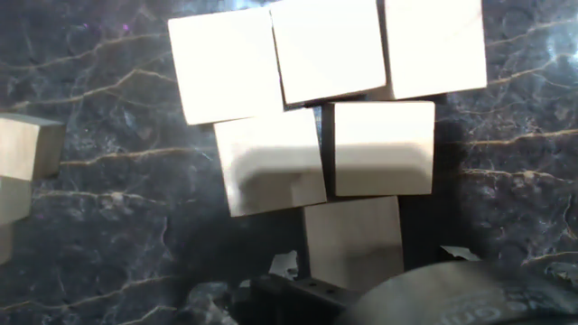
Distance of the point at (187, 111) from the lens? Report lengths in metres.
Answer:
roughly 0.198m
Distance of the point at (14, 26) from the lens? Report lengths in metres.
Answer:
roughly 0.234m
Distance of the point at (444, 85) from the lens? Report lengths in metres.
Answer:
roughly 0.201m
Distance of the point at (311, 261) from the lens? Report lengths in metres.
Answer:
roughly 0.212m
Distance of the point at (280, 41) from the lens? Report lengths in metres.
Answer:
roughly 0.196m
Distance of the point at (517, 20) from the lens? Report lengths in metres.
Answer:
roughly 0.248m
